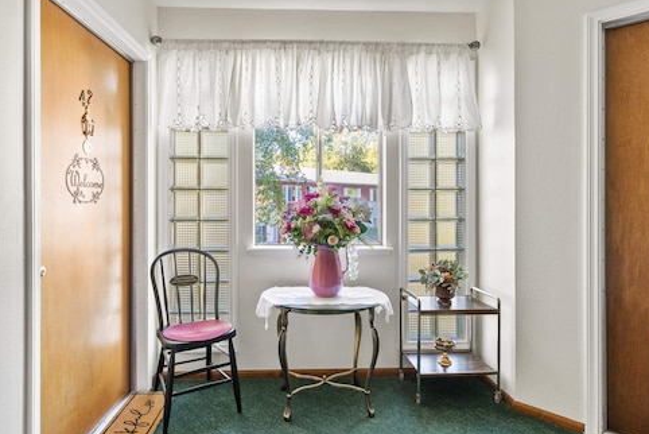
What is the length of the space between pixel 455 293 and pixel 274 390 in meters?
1.39

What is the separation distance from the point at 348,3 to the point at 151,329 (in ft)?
8.20

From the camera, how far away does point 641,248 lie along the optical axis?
2203 millimetres

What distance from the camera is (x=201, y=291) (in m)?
2.83

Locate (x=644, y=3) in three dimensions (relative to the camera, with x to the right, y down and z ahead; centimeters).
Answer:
(155, -104, 210)

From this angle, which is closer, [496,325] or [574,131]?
[574,131]

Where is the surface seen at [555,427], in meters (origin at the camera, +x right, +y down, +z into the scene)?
(1.26, 1.15, 2.38)

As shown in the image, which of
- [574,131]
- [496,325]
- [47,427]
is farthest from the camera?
[496,325]

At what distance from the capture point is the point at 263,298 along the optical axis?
255 centimetres

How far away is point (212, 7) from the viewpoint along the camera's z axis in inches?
107

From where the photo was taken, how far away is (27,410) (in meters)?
1.46

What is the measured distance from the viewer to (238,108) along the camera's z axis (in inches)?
106

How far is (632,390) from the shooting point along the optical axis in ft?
7.46

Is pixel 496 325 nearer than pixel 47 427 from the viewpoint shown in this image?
No

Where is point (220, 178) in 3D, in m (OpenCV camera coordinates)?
(-0.73, -0.27, 2.82)

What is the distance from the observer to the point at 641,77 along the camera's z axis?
2163 millimetres

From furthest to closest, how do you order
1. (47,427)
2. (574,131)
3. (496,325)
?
(496,325) > (574,131) > (47,427)

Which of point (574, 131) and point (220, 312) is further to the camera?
point (220, 312)

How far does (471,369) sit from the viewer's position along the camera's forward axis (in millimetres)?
2685

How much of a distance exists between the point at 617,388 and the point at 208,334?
7.24ft

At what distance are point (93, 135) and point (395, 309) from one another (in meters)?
2.19

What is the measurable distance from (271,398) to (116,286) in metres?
1.17

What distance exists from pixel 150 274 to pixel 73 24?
4.77 ft
